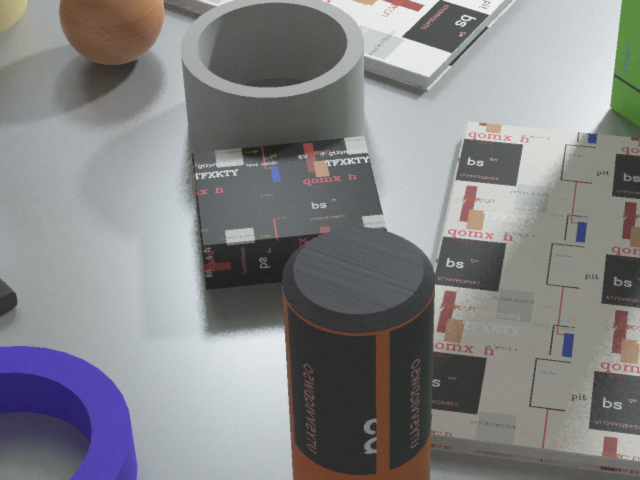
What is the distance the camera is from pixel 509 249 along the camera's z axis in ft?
2.475

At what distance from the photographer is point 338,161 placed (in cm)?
77.9

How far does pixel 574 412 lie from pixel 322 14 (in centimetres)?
27.1

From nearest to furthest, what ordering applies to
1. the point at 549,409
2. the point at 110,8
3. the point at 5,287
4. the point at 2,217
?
the point at 549,409, the point at 5,287, the point at 2,217, the point at 110,8

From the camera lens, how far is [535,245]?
0.756 m

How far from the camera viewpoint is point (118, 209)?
798 millimetres

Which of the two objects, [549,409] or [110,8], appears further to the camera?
[110,8]

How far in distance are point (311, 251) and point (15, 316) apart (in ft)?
0.733

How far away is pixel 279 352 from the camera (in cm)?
72.1

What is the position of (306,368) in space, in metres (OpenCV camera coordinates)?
(-0.005, 0.045, 0.566)

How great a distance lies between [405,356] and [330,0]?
40.2 cm

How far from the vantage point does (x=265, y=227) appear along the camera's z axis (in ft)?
2.438

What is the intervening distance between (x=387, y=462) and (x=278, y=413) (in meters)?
0.112

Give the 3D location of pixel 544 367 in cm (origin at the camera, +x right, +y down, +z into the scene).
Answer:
(9.6, 5.5, 69.6)

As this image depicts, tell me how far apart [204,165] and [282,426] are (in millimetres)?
152

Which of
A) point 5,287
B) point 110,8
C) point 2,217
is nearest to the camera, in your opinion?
point 5,287

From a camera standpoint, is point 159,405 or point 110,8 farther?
point 110,8

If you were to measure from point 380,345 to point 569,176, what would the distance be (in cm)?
27.4

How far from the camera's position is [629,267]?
2.438 ft

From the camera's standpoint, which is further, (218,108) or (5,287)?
(218,108)

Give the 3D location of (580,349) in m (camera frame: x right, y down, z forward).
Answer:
(0.113, 0.047, 0.704)

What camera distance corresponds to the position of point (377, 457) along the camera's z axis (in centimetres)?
58.5

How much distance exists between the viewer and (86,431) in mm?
681
